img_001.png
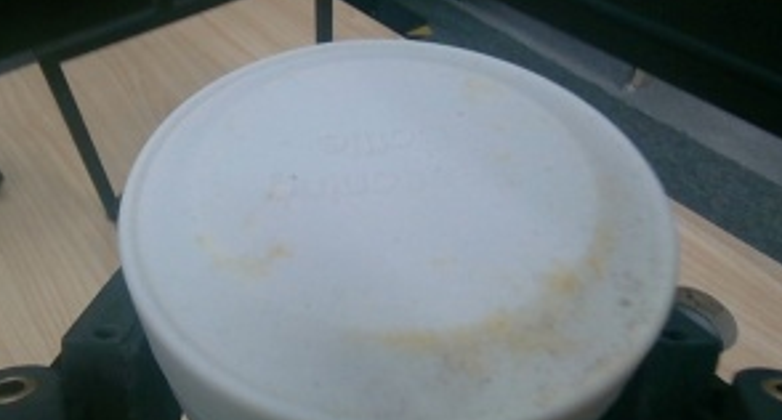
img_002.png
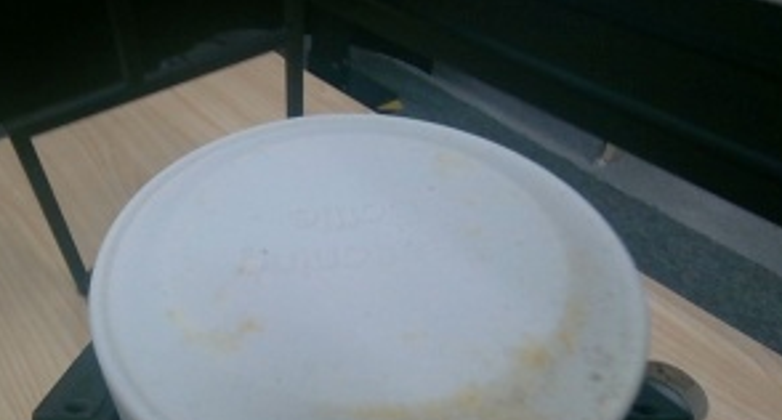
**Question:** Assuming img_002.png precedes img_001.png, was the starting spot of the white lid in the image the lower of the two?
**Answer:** yes

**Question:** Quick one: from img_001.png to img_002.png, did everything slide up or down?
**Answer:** down

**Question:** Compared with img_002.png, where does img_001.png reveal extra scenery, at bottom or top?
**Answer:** bottom

